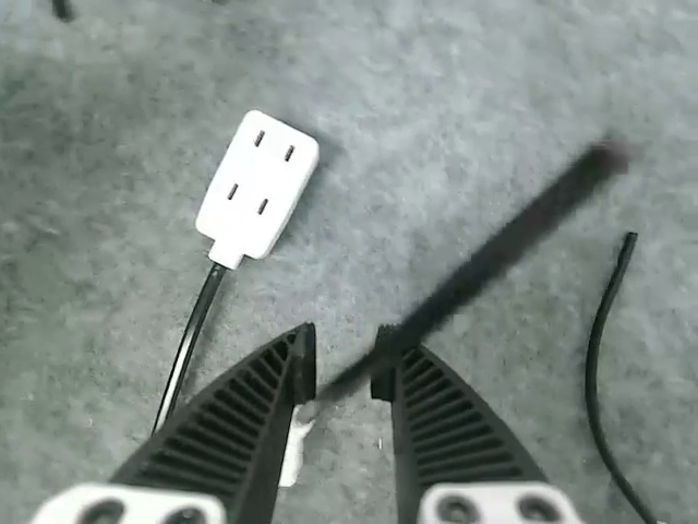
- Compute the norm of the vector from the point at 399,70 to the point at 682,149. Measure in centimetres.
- As the crow flies, the point at 399,70 to the point at 682,149 is 12.9 centimetres.
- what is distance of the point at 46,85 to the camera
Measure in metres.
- The point at 46,85 has a depth from the camera of 0.204 metres.
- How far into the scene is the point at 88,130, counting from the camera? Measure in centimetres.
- From the lens, the point at 88,130 is about 20.3 centimetres away.
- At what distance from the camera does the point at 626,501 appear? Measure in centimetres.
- The point at 626,501 sits 20.7 centimetres from the camera.
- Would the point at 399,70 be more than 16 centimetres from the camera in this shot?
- yes
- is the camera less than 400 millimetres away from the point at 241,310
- yes
